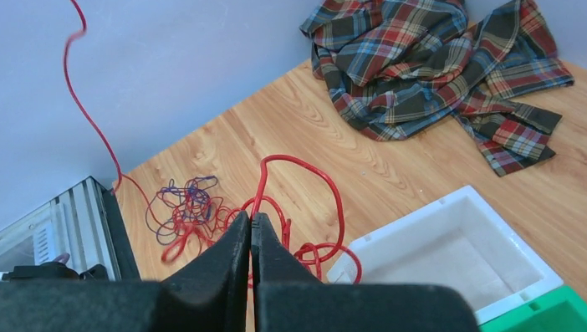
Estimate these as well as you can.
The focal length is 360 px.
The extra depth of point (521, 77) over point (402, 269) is 0.114 m.
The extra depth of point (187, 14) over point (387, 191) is 0.087 m.
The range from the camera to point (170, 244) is 0.536 m.
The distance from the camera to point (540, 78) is 0.541 m.
